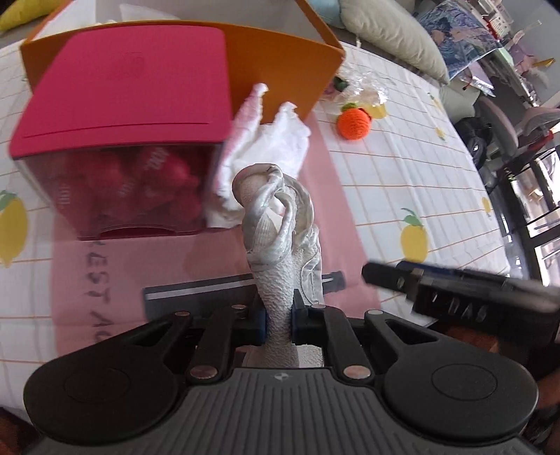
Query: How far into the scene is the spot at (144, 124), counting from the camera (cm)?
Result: 9.6 centimetres
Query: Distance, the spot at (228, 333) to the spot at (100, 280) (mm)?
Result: 143 millimetres
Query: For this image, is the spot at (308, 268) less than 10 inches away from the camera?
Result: yep
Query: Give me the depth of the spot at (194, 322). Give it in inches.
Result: 3.6 inches
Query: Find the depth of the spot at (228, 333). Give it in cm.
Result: 8.0 centimetres
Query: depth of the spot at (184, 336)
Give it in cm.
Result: 8.0 centimetres
